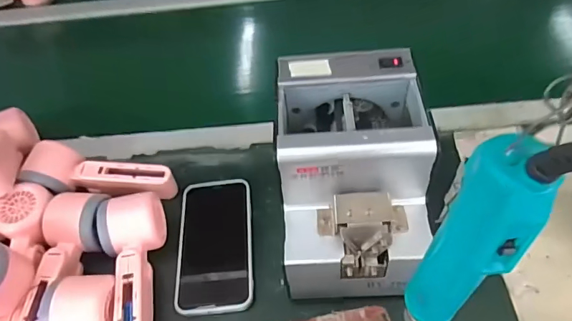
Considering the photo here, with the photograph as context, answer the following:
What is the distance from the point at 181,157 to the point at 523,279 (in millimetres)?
384

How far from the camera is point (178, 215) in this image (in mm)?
472

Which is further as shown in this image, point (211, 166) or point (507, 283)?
point (211, 166)

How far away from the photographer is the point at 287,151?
1.106 feet

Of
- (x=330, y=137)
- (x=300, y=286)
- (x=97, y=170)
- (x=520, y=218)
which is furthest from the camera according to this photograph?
(x=97, y=170)

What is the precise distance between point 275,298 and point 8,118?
372 mm

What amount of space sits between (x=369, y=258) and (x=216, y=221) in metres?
0.176

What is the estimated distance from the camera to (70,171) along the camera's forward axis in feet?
1.556

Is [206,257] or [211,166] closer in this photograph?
[206,257]

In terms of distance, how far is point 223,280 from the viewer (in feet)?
1.376

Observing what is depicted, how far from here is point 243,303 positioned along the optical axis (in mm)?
411

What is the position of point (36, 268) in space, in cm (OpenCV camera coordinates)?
(-23.6, 10.2, 41.2)

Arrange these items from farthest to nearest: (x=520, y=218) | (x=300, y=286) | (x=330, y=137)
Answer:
(x=300, y=286)
(x=330, y=137)
(x=520, y=218)

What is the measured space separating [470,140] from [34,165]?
1.608ft

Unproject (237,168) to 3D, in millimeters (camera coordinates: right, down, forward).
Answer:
(-56, 9, 500)

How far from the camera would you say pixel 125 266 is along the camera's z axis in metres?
0.397

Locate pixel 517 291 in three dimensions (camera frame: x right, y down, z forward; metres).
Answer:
(0.210, 0.119, 0.394)

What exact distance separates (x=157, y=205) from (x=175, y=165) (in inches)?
3.24

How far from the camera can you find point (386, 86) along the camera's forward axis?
1.286ft

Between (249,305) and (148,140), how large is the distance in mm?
256

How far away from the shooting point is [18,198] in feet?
1.455

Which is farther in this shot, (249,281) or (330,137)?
(249,281)

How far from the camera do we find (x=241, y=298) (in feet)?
1.352
